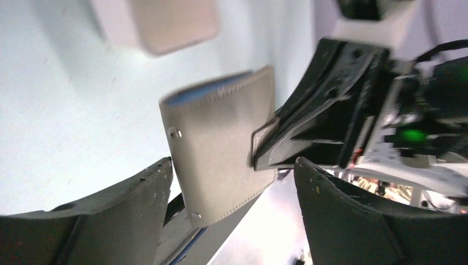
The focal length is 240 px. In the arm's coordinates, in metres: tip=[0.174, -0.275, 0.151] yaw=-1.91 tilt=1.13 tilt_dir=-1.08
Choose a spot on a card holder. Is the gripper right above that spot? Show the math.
Card holder: at (213, 113)
Where the gripper would land: (219, 160)
Error right in the image ≈ -0.012 m
Error up in the image ≈ 0.032 m
Image right, in the arm's axes = (cos(yaw), sin(yaw)) = (cos(-1.91), sin(-1.91)) = (-0.333, -0.943)
Image up, in the arm's axes = (-sin(yaw), cos(yaw)) = (0.943, -0.333)
Move = error right × image right + error up × image up = -0.012 × (-0.333, -0.943) + 0.032 × (0.943, -0.333) = (0.034, 0.001) m
Goal = tip + move = (0.174, -0.275) + (0.034, 0.001) = (0.208, -0.274) m
Distance to move = √(0.034² + 0.001²) = 0.034 m
Lined up (within 0.02 m)? 0.034 ≥ 0.02, so no
